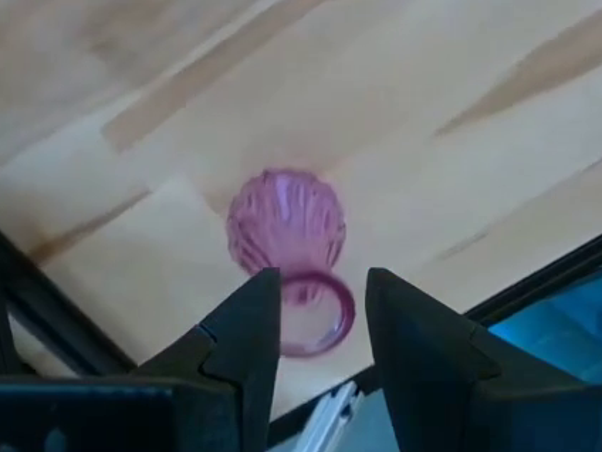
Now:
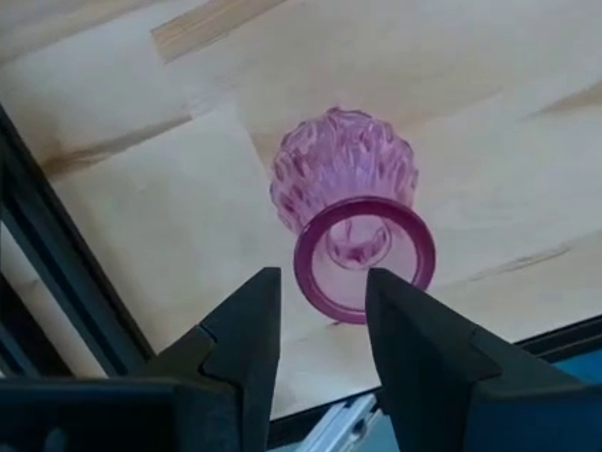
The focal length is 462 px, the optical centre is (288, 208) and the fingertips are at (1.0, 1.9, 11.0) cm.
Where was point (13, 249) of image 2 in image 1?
[18, 328]
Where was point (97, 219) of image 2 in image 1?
[87, 288]
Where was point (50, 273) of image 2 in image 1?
[57, 344]
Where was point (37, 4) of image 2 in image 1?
out of view
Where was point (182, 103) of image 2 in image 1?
[140, 182]
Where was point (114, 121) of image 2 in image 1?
[85, 206]
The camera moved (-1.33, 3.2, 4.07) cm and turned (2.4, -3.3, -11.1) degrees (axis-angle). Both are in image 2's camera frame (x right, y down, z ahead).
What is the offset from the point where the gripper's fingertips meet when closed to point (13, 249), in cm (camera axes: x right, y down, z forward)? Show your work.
In image 1: (18, 328)
Lens distortion: small
Without the rotation = (18, 328) rotated by (-2.4, 3.3, 11.1) degrees = (31, 294)
Shift in y = 294 - 249 = 45 px
Pixels from centre = 294 - 208 = 86 px
Depth = (focal length × move down - pixels from centre × move ahead) / shift = (462 × 3.2 - 86 × 4.07) / 45 = (1478.4 - 350.02) / 45 = 1128.38 / 45 = 25.1 cm
Right of the camera ≈ -15.1 cm
Down from the camera ≈ 2.2 cm
From the fingertips = (right, down, depth) - fingertips = (-15.1, 2.2, 25.1) - (1.0, 1.9, 11.0) = (-16.1, 0.3, 14.1) cm
If I closed now, would that point be between the fingertips? no
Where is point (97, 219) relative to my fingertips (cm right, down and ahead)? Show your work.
In image 1: (87, 288)
Lens distortion: small
Without the rotation = (87, 288) rotated by (-2.4, 3.3, 11.1) degrees = (103, 269)
Shift in y = 269 - 219 = 50 px
Pixels from centre = 269 - 208 = 61 px
Depth = (focal length × move down - pixels from centre × move ahead) / shift = (462 × 3.2 - 61 × 4.07) / 50 = (1478.4 - 248.27) / 50 = 1230.13 / 50 = 24.6 cm
Right of the camera = (x - centre x) × depth / focal length = (97 - 288) × 24.6 / 462 = -10.2 cm
Down from the camera = (y - centre y) × depth / focal length = (219 - 208) × 24.6 / 462 = 0.6 cm
From the fingertips = (right, down, depth) - fingertips = (-10.2, 0.6, 24.6) - (1.0, 1.9, 11.0) = (-11.2, -1.3, 13.6) cm
If I closed now, would that point be between the fingertips? no
